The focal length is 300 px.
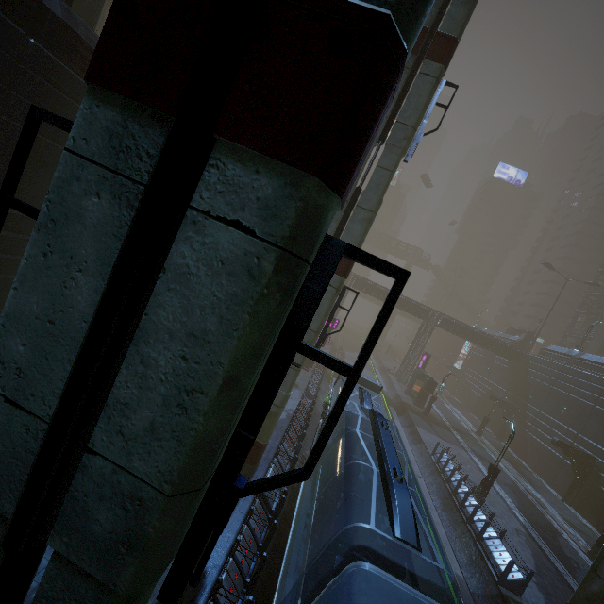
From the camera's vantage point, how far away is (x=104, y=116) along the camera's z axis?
226 centimetres

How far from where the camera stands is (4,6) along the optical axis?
32.0ft

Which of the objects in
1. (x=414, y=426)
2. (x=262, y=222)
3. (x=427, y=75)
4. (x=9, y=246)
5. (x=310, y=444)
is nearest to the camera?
(x=262, y=222)

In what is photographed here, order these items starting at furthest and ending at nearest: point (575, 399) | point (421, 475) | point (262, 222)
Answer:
1. point (575, 399)
2. point (421, 475)
3. point (262, 222)

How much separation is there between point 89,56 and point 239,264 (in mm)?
16748

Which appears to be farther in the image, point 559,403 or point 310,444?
point 559,403

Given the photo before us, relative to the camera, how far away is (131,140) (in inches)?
87.9

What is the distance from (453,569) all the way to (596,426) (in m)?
25.6

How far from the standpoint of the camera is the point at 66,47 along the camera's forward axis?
11.7 metres

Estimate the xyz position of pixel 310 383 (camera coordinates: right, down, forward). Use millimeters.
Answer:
(661, 6724, 24875)

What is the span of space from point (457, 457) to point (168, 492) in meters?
30.2

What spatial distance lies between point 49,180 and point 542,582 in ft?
96.3

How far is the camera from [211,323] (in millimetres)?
2162

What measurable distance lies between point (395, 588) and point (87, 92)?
287 inches

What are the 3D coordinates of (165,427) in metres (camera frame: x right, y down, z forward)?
(-1.01, 0.93, 2.23)

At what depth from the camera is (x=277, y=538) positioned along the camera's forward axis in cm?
1110

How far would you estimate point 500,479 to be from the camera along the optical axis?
25422 millimetres

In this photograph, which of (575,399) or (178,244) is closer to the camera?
(178,244)

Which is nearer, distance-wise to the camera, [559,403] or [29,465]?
[29,465]

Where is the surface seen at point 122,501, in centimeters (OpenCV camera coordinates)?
(-137, 152, 230)

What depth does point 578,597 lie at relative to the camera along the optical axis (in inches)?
458

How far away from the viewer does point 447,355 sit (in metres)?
69.1

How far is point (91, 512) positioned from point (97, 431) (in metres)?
0.64
